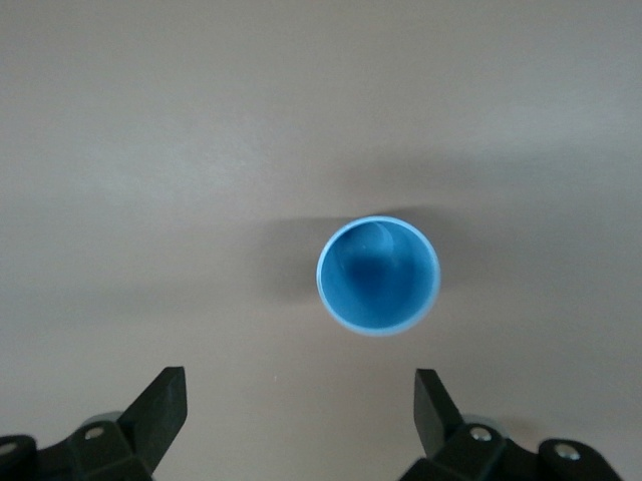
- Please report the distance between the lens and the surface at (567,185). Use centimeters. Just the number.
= 34.5
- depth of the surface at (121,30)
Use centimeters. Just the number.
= 32.4
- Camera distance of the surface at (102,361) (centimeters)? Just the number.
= 38.1
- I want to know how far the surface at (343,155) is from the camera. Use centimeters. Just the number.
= 34.2
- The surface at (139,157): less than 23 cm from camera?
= no
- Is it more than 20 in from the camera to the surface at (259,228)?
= no
